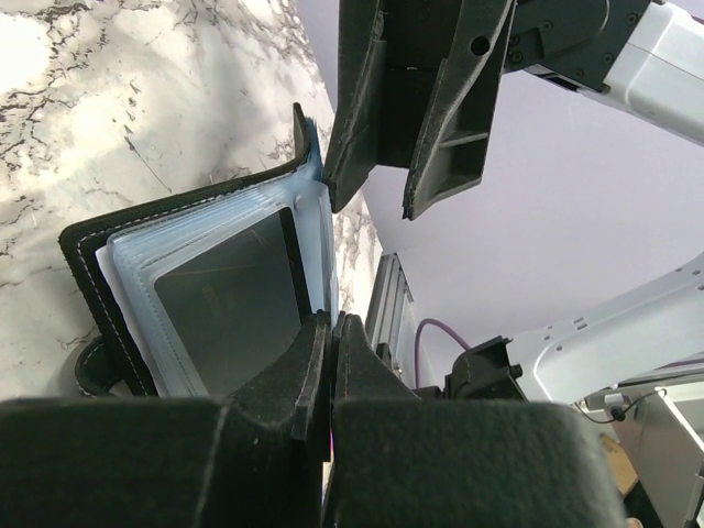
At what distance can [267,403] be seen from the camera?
7.2 cm

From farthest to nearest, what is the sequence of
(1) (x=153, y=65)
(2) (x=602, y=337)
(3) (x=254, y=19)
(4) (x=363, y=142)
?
(3) (x=254, y=19), (2) (x=602, y=337), (1) (x=153, y=65), (4) (x=363, y=142)

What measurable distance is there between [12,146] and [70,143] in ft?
0.078

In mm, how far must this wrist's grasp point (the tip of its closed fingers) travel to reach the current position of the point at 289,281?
31

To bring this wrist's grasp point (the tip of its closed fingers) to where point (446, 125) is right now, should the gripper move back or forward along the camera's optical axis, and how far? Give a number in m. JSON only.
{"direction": "forward", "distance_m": 0.028}

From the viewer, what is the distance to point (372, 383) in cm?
8.4

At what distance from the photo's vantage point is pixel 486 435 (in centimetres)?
3.2

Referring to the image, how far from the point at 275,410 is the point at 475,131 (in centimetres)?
18.2

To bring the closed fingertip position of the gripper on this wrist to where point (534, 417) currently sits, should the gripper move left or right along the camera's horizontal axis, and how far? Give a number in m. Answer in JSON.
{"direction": "right", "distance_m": 0.020}

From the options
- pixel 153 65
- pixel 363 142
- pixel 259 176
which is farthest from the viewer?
pixel 153 65

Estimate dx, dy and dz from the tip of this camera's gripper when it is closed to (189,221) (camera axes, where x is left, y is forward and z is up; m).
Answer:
(0.046, -0.014, 0.034)

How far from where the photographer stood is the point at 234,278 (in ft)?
0.494

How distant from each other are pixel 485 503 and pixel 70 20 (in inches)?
9.14

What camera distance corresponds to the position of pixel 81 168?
16.8 centimetres

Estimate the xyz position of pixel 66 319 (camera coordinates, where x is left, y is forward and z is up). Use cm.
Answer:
(10.0, 14.8, -1.7)

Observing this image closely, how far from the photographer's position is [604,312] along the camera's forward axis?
13.98 inches

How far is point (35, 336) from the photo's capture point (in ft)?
0.448

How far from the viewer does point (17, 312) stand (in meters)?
0.133

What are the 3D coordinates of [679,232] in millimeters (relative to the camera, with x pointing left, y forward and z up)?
(-450, 593, 51)

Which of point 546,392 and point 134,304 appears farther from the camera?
point 546,392

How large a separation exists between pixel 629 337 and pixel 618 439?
0.693 metres

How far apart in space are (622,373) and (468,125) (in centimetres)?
25.9

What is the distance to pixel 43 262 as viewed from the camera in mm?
145

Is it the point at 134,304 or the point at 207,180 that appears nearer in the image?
the point at 134,304

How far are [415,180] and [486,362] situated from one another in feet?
0.907

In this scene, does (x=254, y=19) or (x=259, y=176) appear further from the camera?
(x=254, y=19)

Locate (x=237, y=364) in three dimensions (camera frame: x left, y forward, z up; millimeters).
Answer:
(44, 161, -36)
